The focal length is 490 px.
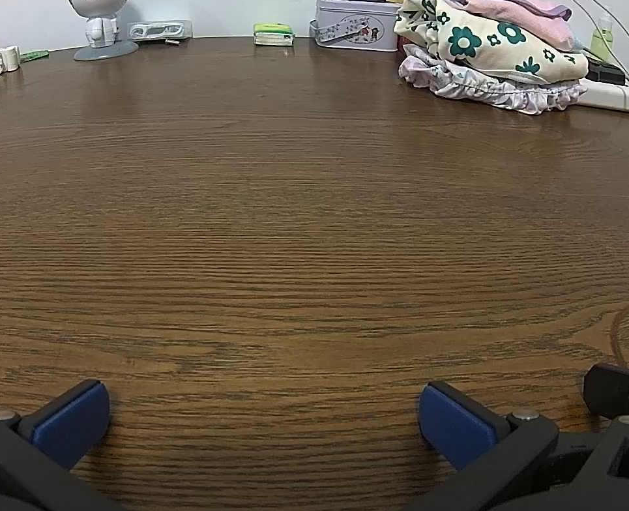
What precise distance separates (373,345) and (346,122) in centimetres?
22.8

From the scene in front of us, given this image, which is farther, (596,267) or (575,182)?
(575,182)

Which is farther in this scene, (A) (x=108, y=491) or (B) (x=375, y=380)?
(B) (x=375, y=380)

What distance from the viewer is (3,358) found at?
0.522 ft

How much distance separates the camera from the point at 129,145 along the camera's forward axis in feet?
1.035

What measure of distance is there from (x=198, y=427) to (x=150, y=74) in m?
0.422

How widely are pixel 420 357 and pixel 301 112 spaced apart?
25.6cm

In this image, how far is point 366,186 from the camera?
28.3 centimetres

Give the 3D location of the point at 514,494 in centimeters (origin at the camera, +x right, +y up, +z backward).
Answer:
(3.7, -4.2, -7.4)

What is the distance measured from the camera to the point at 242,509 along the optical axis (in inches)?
4.96

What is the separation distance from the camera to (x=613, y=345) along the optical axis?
0.618 ft

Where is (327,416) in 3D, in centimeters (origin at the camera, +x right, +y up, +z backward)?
(0.5, -5.3, -15.5)

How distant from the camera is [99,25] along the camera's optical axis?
1.687 ft

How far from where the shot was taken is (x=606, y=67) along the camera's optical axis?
49.5 centimetres

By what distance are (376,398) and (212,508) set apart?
68 mm

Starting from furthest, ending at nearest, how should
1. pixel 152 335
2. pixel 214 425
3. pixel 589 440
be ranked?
pixel 152 335
pixel 214 425
pixel 589 440

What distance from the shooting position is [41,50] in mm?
604

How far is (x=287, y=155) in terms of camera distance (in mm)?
311

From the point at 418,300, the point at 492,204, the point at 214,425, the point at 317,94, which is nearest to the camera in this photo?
the point at 214,425

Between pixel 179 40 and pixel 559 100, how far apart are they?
0.482 m

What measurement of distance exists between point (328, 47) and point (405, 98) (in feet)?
0.676

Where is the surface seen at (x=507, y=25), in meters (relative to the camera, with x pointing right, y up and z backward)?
(0.187, 0.217, -0.399)

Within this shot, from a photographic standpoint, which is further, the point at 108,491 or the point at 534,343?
the point at 534,343
